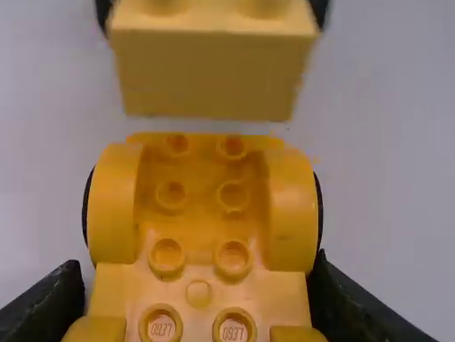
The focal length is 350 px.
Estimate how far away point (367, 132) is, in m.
0.134
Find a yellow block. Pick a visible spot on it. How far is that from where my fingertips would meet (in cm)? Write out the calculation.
Where the fingertips would meet: pixel (192, 280), depth ≈ 9.5 cm
Yellow block: pixel (214, 34), depth ≈ 5.4 cm
Forward = object depth - fingertip depth = 5.4 - 9.5 = -4.1 cm
Right of the fingertips ≈ 0.3 cm
Down from the fingertips ≈ -5.3 cm
Distance = √(forward² + right² + down²) = √((-4.1)² + 0.3² + (-5.3)²) = 6.7 cm
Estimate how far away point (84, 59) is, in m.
0.160
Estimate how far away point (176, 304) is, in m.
0.080
